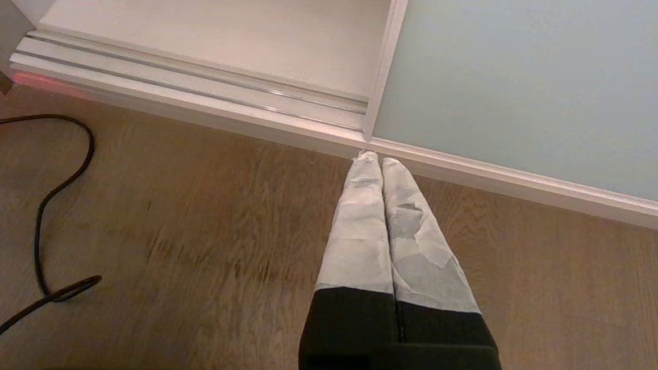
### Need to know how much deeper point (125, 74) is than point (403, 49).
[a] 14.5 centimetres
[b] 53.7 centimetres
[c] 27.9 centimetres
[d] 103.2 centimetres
[c]

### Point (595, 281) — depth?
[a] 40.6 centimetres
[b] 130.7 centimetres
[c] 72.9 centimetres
[c]

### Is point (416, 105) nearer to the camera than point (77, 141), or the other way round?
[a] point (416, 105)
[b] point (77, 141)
[a]

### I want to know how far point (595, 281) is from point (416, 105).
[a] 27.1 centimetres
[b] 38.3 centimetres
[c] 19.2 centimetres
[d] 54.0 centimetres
[d]

